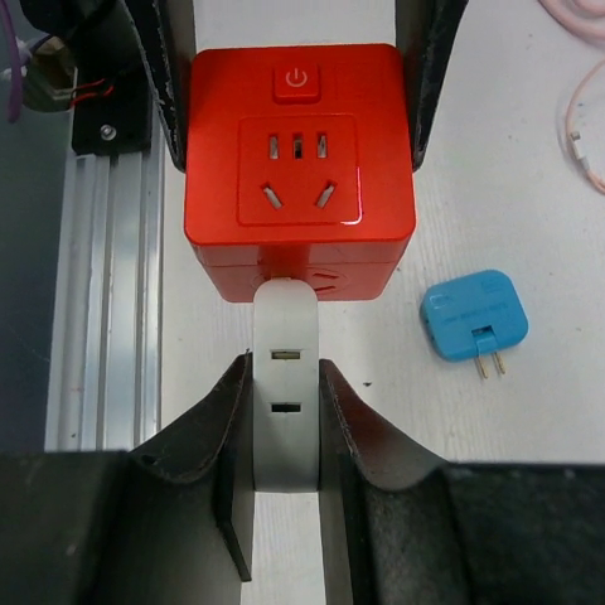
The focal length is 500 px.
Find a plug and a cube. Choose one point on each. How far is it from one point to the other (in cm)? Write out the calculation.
Plug: pixel (285, 378), depth ≈ 12.1 cm
Cube: pixel (299, 164), depth ≈ 13.0 cm
Gap in the image plane ≈ 5.5 cm
Depth gap = 13.0 - 12.1 = 0.9 cm
Straight-line distance = √(gap in the image plane² + depth gap²) = √(5.5² + 0.9²) = 5.6 cm
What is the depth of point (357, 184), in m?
0.128
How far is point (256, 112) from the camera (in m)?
0.134
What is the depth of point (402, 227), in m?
0.125
